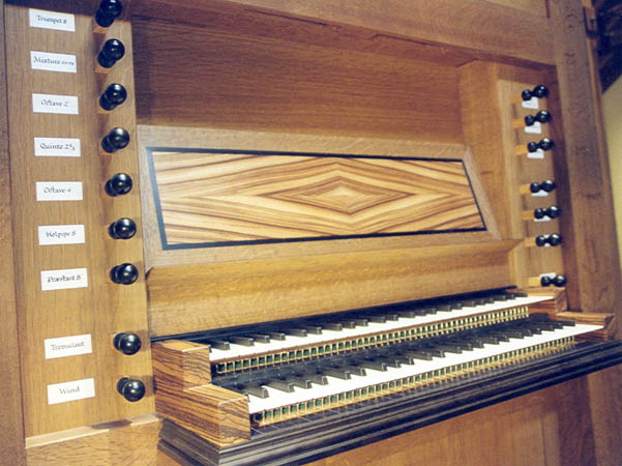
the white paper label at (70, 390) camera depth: 1.21 m.
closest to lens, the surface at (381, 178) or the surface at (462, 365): The surface at (462, 365).
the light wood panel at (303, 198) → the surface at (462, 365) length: 0.39 m.
